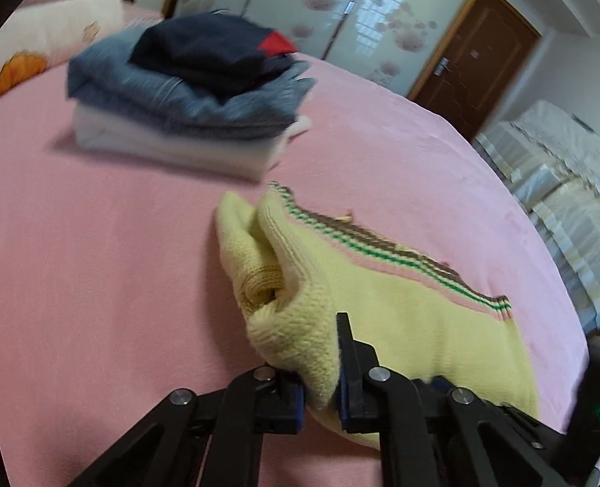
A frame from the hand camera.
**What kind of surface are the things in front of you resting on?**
They are resting on a pink, cloth-covered surface that looks like a bed.

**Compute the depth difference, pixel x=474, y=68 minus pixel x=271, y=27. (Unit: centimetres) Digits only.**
37.6

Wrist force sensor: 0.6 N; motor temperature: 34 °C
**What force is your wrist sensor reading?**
0.6 N

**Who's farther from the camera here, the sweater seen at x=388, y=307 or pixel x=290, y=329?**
sweater seen at x=388, y=307

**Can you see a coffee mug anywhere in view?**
No, there is no coffee mug in view.

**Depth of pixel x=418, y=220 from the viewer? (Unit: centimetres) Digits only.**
34.4

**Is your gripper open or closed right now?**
It is closed on part of a pale yellow knitted garment.

